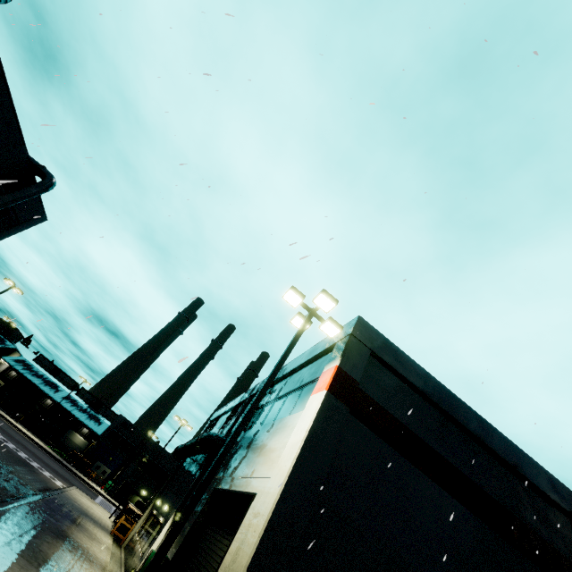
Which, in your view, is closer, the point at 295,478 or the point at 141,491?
the point at 295,478

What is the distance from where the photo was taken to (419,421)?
10.1 metres

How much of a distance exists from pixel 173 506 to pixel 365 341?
49.9 feet

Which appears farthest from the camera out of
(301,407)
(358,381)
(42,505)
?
(42,505)

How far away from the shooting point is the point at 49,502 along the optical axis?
1672 cm

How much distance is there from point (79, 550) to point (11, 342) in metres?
62.3

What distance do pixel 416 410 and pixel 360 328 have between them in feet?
11.5

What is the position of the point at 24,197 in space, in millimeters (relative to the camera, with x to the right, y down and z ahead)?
(-21952, -7467, 24016)

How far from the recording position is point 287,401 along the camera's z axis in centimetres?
1251

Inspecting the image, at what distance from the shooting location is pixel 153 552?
12781 mm

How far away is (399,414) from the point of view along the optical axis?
990cm

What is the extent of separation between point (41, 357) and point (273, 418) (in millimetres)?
76388

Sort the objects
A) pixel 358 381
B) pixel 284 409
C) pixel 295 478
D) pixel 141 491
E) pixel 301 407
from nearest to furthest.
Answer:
1. pixel 295 478
2. pixel 358 381
3. pixel 301 407
4. pixel 284 409
5. pixel 141 491

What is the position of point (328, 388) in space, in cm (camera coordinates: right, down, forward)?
(133, 320, 895)

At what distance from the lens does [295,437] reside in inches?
328

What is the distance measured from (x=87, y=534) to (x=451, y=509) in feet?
64.4

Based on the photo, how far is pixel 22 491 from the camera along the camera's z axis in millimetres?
16375

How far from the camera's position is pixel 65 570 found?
10.2 meters

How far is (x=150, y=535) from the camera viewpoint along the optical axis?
16.7m

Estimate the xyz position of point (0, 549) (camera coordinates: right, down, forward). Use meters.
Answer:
(-8.34, 7.69, 8.35)

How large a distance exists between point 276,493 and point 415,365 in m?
6.90

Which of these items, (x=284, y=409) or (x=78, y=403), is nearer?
(x=284, y=409)

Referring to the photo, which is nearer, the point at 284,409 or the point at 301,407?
the point at 301,407
